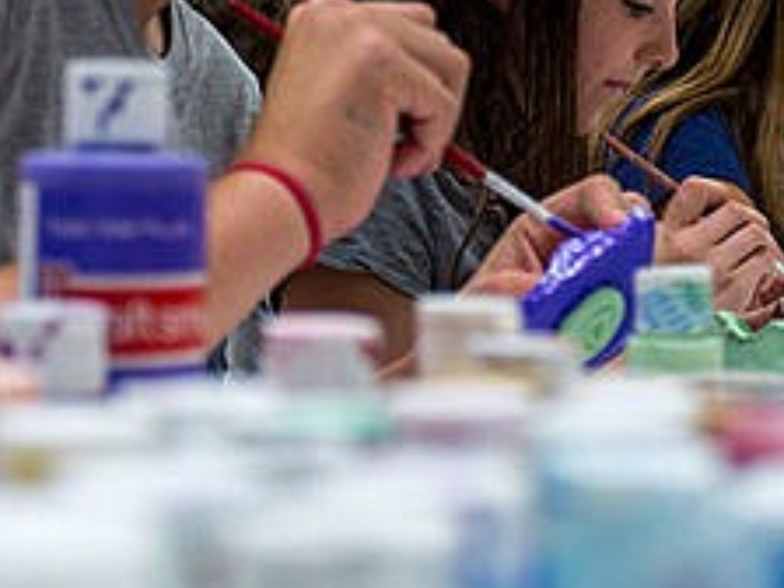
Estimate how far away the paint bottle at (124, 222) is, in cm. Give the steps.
Endpoints: (113, 59), (111, 388)
True span ≈ 10.2 cm
Span in pixels = √((113 − 111)² + (388 − 59)²) = 329 px
Focal length ≈ 1690 px
Distance from the camera = focal length × true span / span in pixels = 1690 × 10.2 / 329 = 52.4 cm
